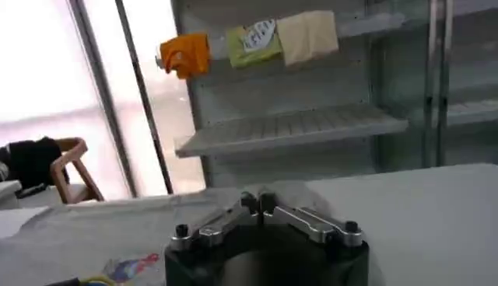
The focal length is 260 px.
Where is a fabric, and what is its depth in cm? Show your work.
Location: (185, 57)
Edge pixels: (162, 61), (209, 52)
Span in the image = √((209 − 162)² + (61 − 52)²) = 48 px
True span ≈ 18.4 cm
Distance from the camera = focal length × true span / span in the image = 260 × 18.4 / 48 = 99.7 cm
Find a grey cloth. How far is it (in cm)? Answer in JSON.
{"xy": [64, 244], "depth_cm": 40.5}
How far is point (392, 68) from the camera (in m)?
1.038
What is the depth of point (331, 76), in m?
1.262
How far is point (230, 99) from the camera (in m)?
1.354
